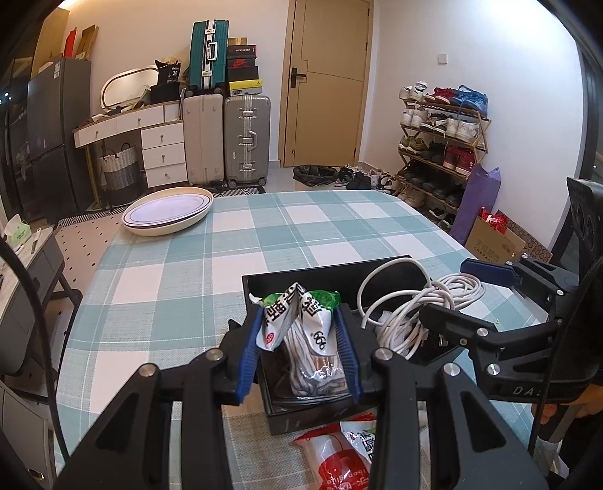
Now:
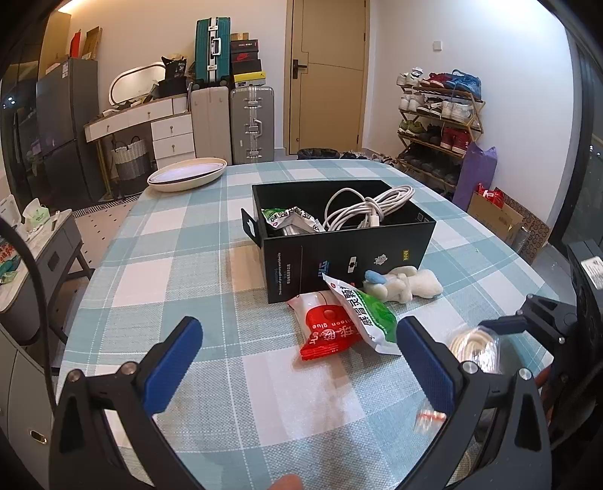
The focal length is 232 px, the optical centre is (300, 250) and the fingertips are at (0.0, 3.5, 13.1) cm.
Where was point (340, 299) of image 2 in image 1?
[360, 455]
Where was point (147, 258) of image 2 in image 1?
[119, 347]
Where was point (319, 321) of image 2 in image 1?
[335, 474]
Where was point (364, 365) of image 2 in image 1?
out of view
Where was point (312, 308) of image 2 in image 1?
[327, 458]
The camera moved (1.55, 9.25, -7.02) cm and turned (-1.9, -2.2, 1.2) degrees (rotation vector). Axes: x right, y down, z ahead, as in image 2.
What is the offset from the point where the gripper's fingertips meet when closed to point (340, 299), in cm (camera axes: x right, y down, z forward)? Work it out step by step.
Match in image 1: (360, 455)
Lens distortion: too large to triangulate
Depth by eye ≈ 17.5 cm
Right of the camera = (x − centre x) × depth / focal length = (340 − 300) × 17.5 / 232 = 3.0 cm
Down from the camera = (y − centre y) × depth / focal length = (299 − 250) × 17.5 / 232 = 3.7 cm
From the fingertips = (right, down, depth) − fingertips = (3.0, 3.7, 17.5) − (0.0, 3.5, 13.1) = (3.0, 0.2, 4.4) cm
Between the fingers? no
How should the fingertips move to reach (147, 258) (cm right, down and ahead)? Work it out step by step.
Match in image 1: (119, 347)
Lens distortion: too large to triangulate
Depth by eye ≈ 26.0 cm
Right of the camera ≈ -20.4 cm
Down from the camera ≈ 1.1 cm
From the fingertips = (right, down, depth) − fingertips = (-20.4, 1.1, 26.0) − (0.0, 3.5, 13.1) = (-20.4, -2.4, 12.9) cm
Between the fingers? no
